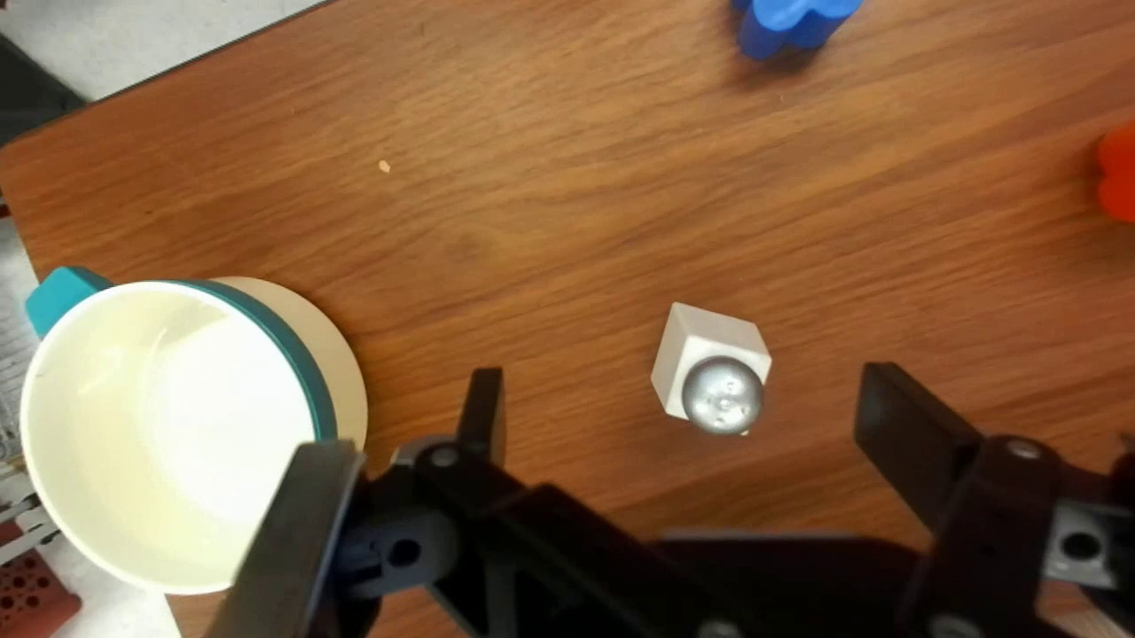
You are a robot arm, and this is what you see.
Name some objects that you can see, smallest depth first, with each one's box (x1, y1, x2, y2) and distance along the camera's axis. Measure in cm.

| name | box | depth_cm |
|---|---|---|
| white block with silver knob | [651, 303, 771, 434] | 21.2 |
| blue plastic object | [25, 267, 113, 338] | 25.8 |
| white and teal cup | [20, 268, 367, 594] | 31.4 |

